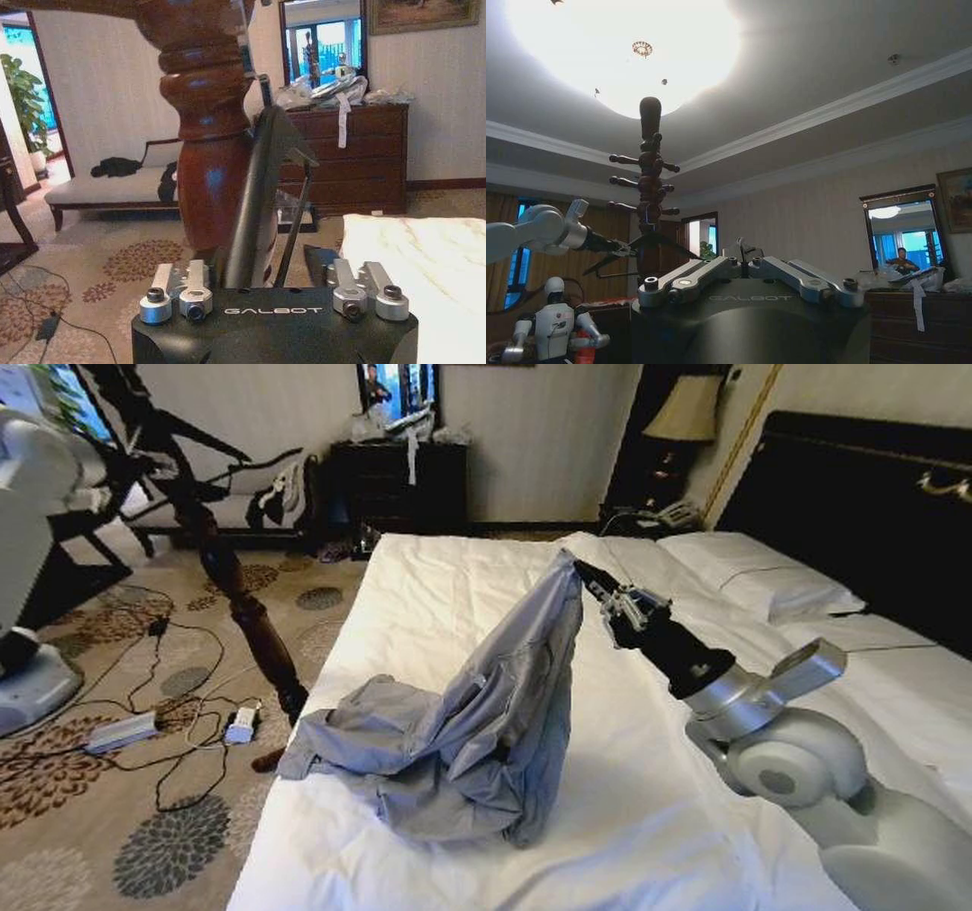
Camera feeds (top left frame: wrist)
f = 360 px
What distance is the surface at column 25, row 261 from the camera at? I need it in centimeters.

The depth is 284.6 cm.

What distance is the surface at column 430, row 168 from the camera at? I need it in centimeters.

The depth is 322.8 cm.

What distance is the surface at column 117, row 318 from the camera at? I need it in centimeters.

The depth is 205.8 cm.

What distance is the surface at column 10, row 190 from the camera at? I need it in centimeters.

The depth is 278.1 cm.

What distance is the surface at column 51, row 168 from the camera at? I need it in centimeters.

The depth is 557.6 cm.

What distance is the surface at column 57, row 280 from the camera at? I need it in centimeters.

The depth is 251.1 cm.

